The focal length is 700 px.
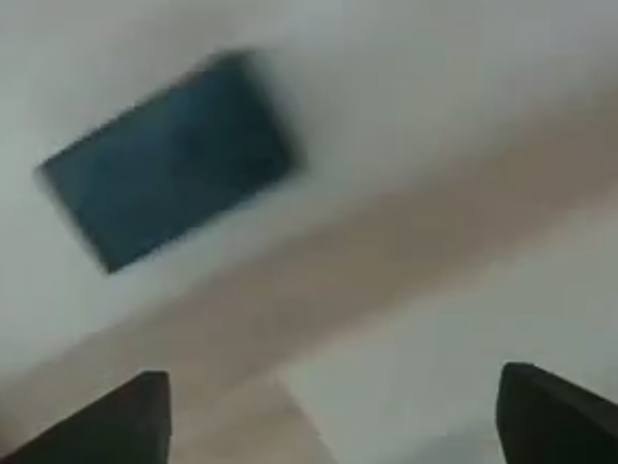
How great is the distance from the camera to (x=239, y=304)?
21.2cm

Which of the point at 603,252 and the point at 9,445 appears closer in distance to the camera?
the point at 603,252

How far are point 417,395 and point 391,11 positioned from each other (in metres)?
0.11

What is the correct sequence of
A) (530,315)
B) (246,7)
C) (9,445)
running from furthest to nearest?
1. (9,445)
2. (530,315)
3. (246,7)

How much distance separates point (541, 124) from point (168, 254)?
11.1cm

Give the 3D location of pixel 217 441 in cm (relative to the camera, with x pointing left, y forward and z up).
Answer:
(3.0, 22.7, -6.9)

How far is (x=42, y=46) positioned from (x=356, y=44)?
0.09 metres

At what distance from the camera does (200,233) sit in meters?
0.21

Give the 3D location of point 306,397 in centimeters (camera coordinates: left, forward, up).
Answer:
(0.1, 22.0, -5.3)

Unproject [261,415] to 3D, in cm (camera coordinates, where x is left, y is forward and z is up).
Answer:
(1.6, 22.3, -5.9)

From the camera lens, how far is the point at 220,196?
202 millimetres

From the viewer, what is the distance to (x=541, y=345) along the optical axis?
0.688 feet

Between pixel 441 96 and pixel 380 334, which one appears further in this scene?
pixel 380 334

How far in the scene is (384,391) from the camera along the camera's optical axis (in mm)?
218

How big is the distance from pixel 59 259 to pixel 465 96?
0.13 meters

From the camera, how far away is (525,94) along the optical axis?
18.9 cm

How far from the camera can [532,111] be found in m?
0.19

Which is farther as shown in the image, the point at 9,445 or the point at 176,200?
the point at 9,445

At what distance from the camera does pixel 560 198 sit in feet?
0.65

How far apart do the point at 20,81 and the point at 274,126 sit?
2.86 inches

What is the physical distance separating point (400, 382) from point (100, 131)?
0.12 m

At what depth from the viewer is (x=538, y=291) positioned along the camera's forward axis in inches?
8.07

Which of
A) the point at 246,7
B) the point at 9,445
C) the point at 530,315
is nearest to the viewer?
the point at 246,7
